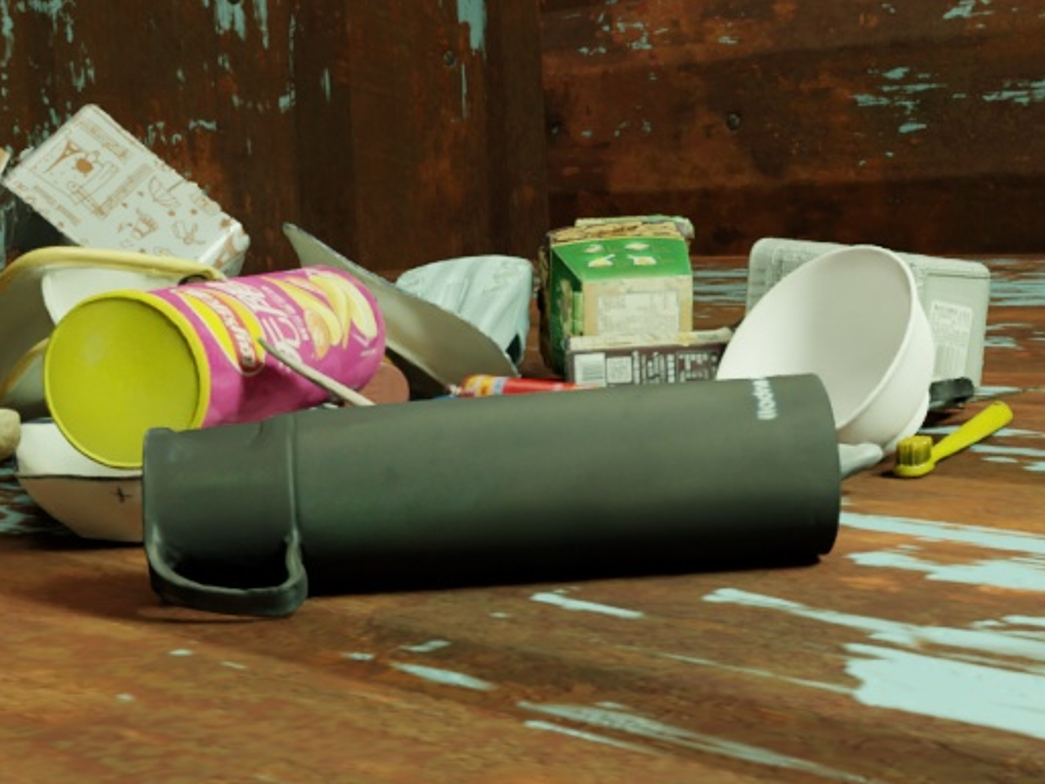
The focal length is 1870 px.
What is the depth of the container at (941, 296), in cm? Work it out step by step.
Opposite edges: (744, 296), (986, 325)
Real size ~ 14.0 cm
Size in pixels = sqrt((986 - 744)**2 + (325 - 296)**2) = 244 px
Distance = focal length * real size / size in pixels = 1870 * 14.0 / 244 = 107.3 cm
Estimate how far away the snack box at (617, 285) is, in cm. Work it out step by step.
Opposite edges: (564, 227), (564, 372)
Real size ~ 10.3 cm
Size in pixels = 372 - 227 = 145 px
Distance = focal length * real size / size in pixels = 1870 * 10.3 / 145 = 132.8 cm
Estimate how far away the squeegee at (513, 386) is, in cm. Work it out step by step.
Opposite edges: (287, 370), (885, 453)
Real size ~ 27.1 cm
Size in pixels = sqrt((885 - 287)**2 + (453 - 370)**2) = 604 px
Distance = focal length * real size / size in pixels = 1870 * 27.1 / 604 = 83.9 cm
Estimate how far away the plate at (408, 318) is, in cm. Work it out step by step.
Opposite edges: (285, 236), (515, 367)
Real size ~ 16.1 cm
Size in pixels = sqrt((515 - 285)**2 + (367 - 236)**2) = 265 px
Distance = focal length * real size / size in pixels = 1870 * 16.1 / 265 = 113.6 cm
